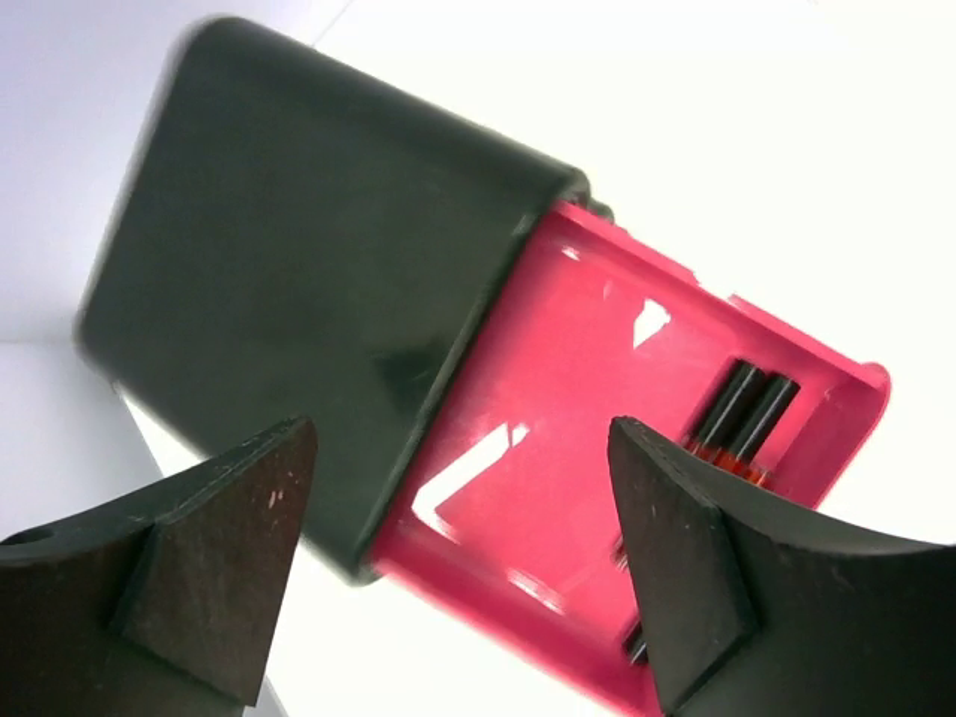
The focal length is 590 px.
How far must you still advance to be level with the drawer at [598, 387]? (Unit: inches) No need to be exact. 3 inches
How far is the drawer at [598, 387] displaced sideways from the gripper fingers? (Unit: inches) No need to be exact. right 2 inches
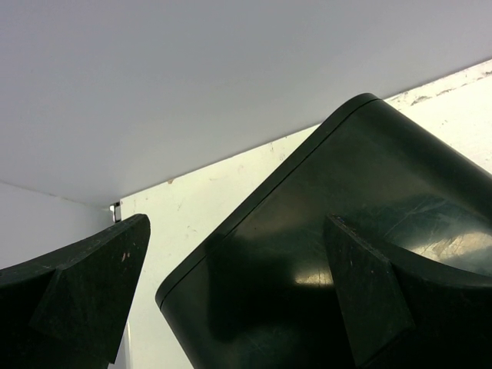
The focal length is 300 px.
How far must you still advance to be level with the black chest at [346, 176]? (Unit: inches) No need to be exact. 1 inch
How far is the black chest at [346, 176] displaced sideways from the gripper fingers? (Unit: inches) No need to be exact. right 2 inches
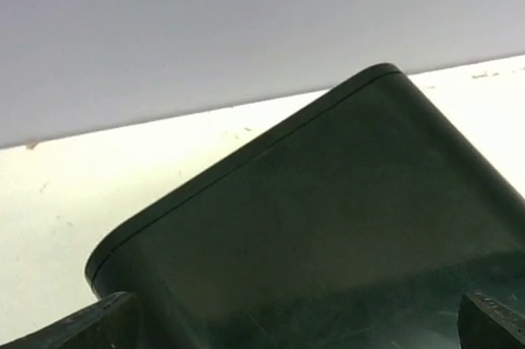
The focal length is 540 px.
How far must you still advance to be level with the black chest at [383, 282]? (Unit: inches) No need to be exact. 2 inches
